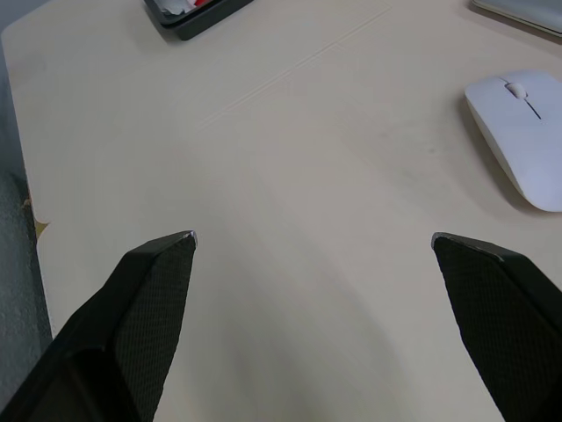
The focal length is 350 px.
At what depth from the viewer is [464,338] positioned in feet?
0.27

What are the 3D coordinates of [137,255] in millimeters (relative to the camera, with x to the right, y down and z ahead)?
(-32, 10, 75)

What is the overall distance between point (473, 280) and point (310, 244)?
0.16m

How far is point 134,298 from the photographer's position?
63mm

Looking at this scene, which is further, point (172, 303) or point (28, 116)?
point (28, 116)

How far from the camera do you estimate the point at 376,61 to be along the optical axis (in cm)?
30.3

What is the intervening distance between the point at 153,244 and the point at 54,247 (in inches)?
11.53

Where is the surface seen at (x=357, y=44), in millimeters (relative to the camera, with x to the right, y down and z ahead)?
(71, -155, 321)

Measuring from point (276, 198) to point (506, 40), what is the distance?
22.5 cm

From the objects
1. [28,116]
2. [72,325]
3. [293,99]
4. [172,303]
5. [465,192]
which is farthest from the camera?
[28,116]

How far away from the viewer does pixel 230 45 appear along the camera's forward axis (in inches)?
14.79

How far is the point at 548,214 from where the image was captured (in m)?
0.20

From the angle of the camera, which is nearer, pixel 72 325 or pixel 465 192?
pixel 72 325

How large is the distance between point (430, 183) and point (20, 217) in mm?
391

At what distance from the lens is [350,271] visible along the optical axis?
220 mm

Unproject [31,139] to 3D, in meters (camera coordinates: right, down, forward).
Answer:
(-0.301, -0.085, 0.409)

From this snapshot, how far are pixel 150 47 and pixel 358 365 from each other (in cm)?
41.9

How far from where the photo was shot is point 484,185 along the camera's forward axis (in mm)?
221

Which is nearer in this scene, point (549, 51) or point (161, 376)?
point (161, 376)

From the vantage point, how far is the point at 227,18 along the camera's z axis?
0.40 metres

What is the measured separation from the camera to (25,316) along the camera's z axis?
290mm

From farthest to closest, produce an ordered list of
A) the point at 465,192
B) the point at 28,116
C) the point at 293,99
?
the point at 28,116 > the point at 293,99 > the point at 465,192

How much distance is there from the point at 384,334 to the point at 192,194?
0.19 m
